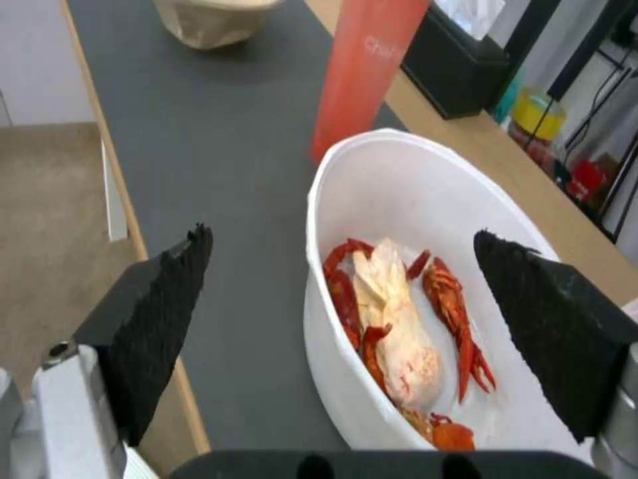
The depth of the point at (370, 100) is 13.1 inches.
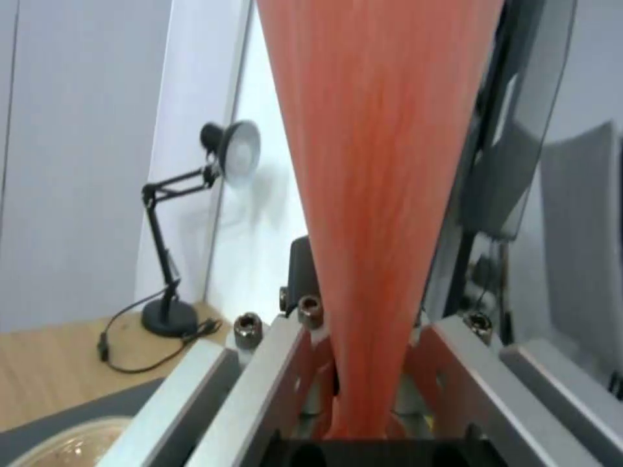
The depth of the point at (93, 277) is 44.2 inches.
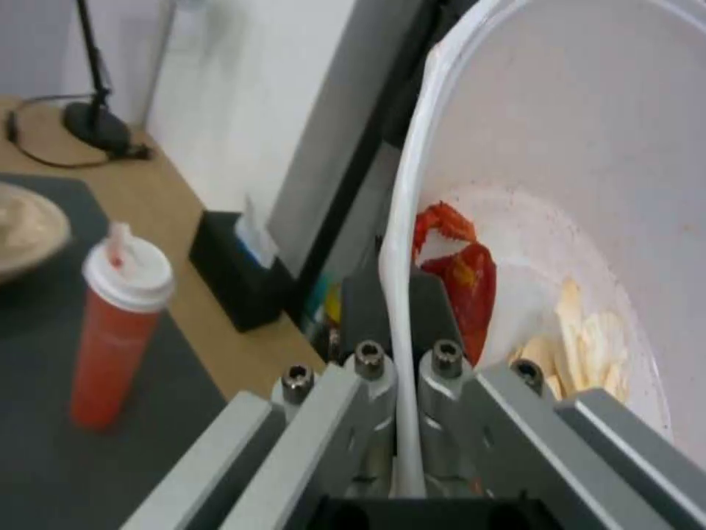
The depth of the point at (111, 506) is 17.1 inches.
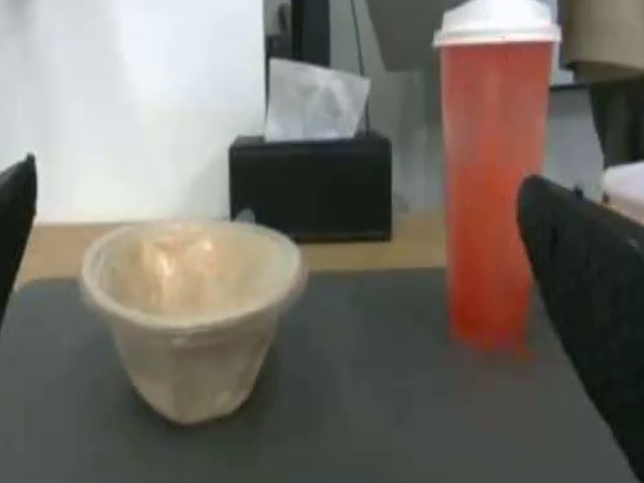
The depth of the point at (329, 126) is 31.3 inches.
